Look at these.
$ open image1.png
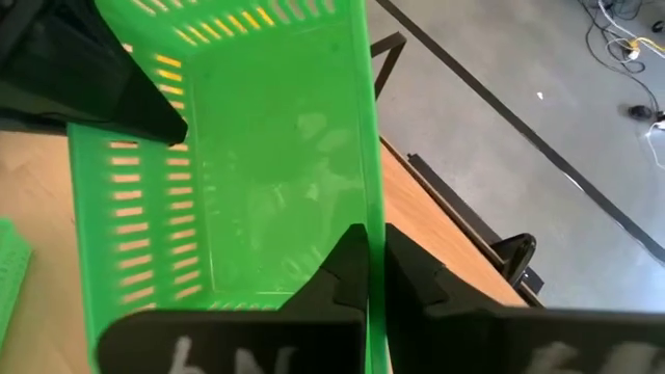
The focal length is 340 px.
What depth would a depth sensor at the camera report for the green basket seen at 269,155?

around 7.0 in

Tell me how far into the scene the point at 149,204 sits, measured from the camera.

around 6.2 in

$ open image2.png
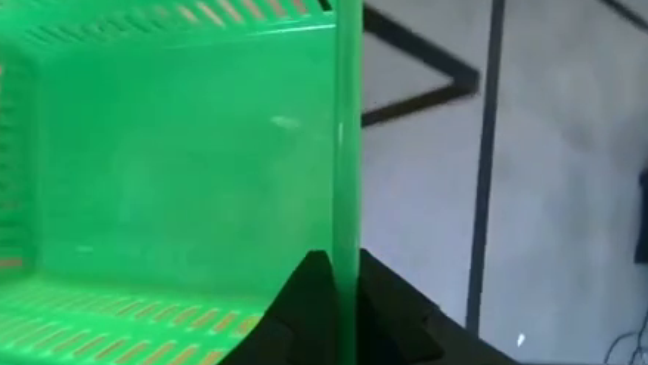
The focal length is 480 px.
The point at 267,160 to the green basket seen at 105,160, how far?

around 2.9 in

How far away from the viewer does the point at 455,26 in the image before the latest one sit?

around 76.0 in

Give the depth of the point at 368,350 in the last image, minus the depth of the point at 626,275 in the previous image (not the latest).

-58.2 in

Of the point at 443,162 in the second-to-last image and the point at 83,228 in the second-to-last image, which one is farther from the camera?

the point at 443,162 in the second-to-last image

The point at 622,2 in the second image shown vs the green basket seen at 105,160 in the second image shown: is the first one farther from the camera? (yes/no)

yes

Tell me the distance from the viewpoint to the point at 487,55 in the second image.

around 71.7 in

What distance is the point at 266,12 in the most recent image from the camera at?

around 6.8 in

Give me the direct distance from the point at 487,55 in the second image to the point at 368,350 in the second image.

around 74.9 in

